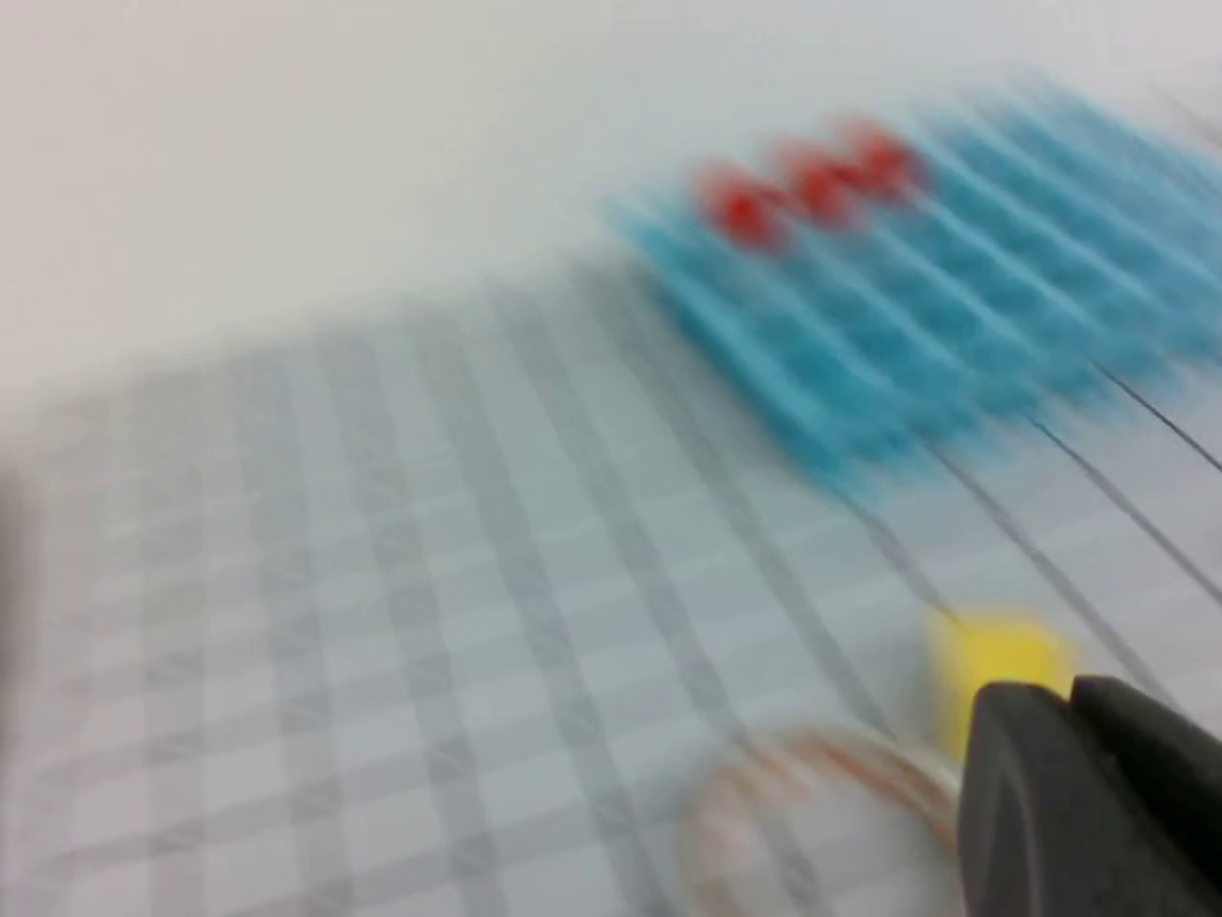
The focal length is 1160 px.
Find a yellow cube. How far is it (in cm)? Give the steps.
Location: (993, 654)
Endpoints: (939, 688), (1073, 672)
Size in pixels = √((1073 - 939)² + (688 - 672)²) = 135 px
Actual size ≈ 4.0 cm
Depth = focal length · actual size / size in pixels = 1160 · 4.0 / 135 = 34.4 cm
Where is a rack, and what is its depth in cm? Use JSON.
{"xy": [955, 306], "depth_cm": 49.7}
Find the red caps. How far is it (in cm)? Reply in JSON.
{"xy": [812, 182], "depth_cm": 52.0}
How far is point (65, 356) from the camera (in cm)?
60.3
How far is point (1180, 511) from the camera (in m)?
0.462
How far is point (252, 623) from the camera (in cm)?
46.3
